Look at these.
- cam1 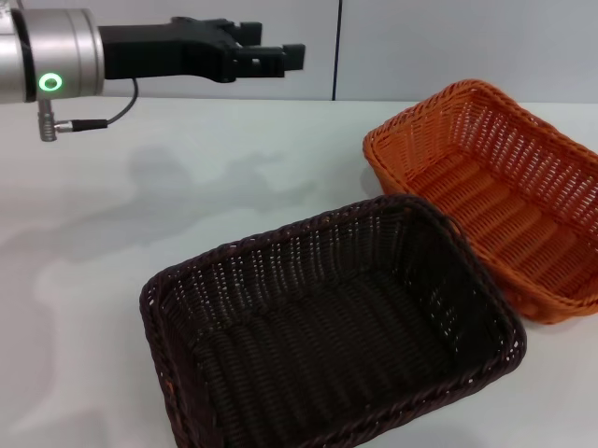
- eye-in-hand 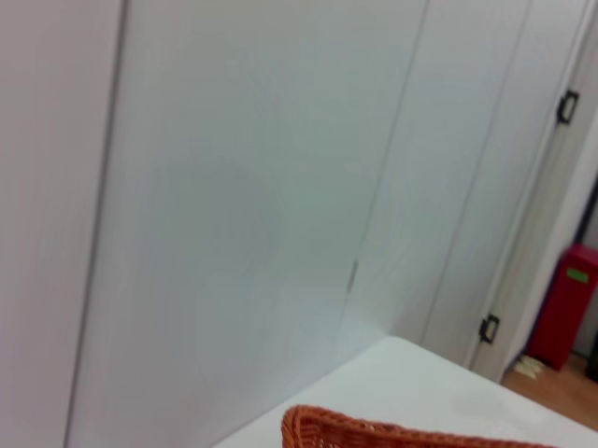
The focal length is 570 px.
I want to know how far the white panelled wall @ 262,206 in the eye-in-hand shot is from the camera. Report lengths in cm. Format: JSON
{"answer_cm": 50.8}
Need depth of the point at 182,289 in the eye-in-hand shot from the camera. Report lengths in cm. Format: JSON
{"answer_cm": 45.8}
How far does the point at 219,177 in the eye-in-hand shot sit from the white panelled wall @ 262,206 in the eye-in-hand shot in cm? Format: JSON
{"answer_cm": 7.1}
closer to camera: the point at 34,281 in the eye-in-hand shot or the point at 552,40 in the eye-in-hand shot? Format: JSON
{"answer": "point at 34,281 in the eye-in-hand shot"}
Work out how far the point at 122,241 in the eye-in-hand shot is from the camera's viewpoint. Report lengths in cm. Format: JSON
{"answer_cm": 38.8}
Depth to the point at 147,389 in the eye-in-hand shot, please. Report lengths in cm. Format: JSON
{"answer_cm": 46.8}
